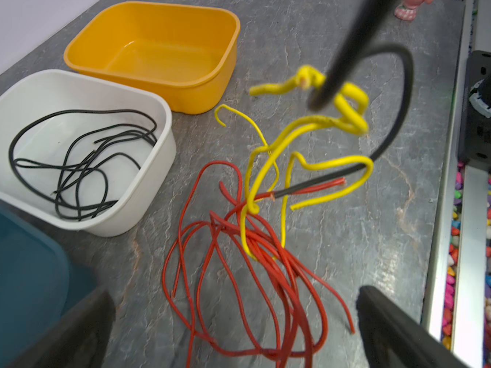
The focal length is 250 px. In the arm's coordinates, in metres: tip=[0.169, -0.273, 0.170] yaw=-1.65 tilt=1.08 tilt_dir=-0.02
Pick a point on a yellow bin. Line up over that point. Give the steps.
Yellow bin: pixel (160, 48)
Going straight down, the gripper lands at: (245, 330)
Error right in the picture ≈ -0.135 m
Error up in the picture ≈ 0.405 m
Picture right, in the arm's axes = (cos(yaw), sin(yaw)) = (cos(-1.65), sin(-1.65)) = (-0.079, -0.997)
Picture up, in the arm's axes = (-sin(yaw), cos(yaw)) = (0.997, -0.079)
Move = error right × picture right + error up × picture up = -0.135 × (-0.079, -0.997) + 0.405 × (0.997, -0.079) = (0.414, 0.103) m
Goal = tip + move = (0.169, -0.273) + (0.414, 0.103) = (0.583, -0.170) m
Length of the move = √(0.414² + 0.103²) = 0.427 m
Lined up to begin with (within 0.02 m)? 0.427 ≥ 0.02, so no
